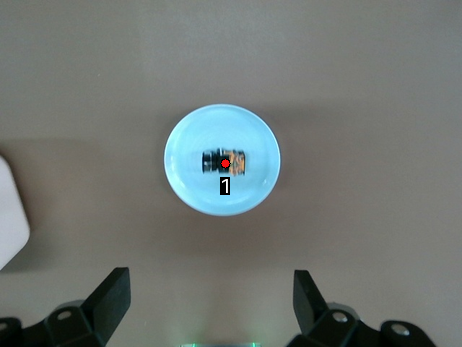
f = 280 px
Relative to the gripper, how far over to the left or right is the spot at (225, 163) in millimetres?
right by 2 millimeters
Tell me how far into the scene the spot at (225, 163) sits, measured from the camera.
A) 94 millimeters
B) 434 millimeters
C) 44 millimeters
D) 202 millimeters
B)
